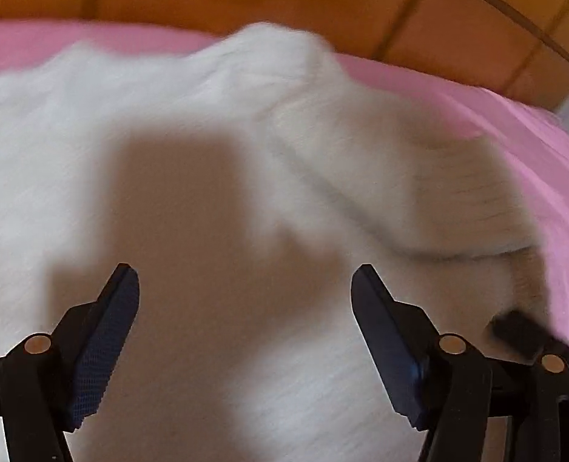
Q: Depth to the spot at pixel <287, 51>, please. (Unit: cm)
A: 30.4 centimetres.
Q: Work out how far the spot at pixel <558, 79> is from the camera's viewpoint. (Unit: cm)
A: 70.2 centimetres.
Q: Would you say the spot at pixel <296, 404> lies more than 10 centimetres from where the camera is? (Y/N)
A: Y.
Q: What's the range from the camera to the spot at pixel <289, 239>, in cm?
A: 22.8 centimetres.
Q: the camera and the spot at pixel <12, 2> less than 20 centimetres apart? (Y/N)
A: N.
